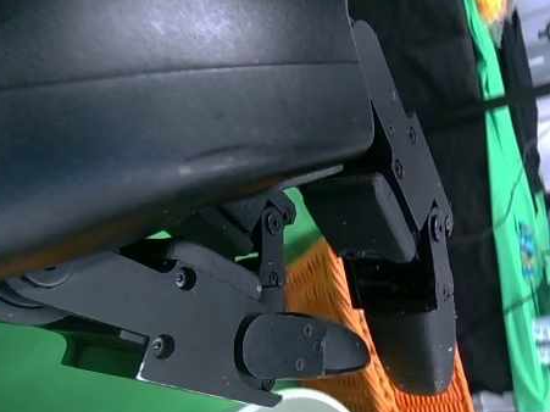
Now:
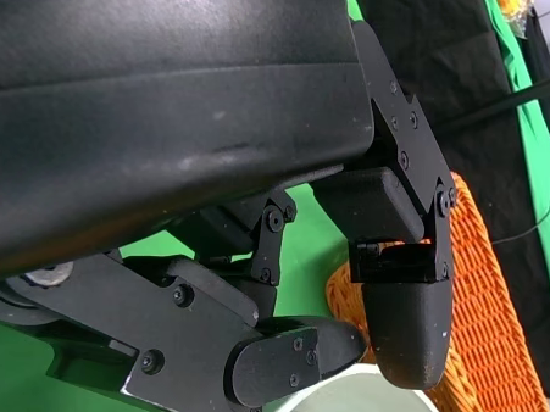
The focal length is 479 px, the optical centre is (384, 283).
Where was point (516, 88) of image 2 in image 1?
[486, 95]
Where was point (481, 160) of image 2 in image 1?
[445, 161]
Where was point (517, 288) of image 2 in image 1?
[468, 287]
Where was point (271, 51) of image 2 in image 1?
on the gripper
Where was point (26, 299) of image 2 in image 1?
on the gripper
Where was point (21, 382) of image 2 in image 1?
out of view
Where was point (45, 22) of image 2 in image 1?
on the gripper
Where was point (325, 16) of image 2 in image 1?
on the gripper
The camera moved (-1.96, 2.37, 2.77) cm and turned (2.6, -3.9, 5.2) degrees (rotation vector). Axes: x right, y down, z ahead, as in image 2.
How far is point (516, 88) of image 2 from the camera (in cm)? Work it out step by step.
Same point in image 1: (486, 95)
Lens distortion: small
Corrected for the turn = (486, 95) rotated by (-2.6, 3.9, -5.2) degrees = (502, 107)
Disparity in y = 107 - 88 = 19 px
Pixels from centre = 107 - 283 = -176 px
Depth = (focal length * move down - pixels from centre * move ahead) / disparity = (479 * 2.37 - (-176) * 2.77) / 19 = (1135.23 - (-487.52)) / 19 = 1622.75 / 19 = 85.4 cm
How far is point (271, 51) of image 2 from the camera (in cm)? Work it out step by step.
Same point in image 1: it moves with the camera, so can't triangulate
Depth by eye ≈ 6.7 cm
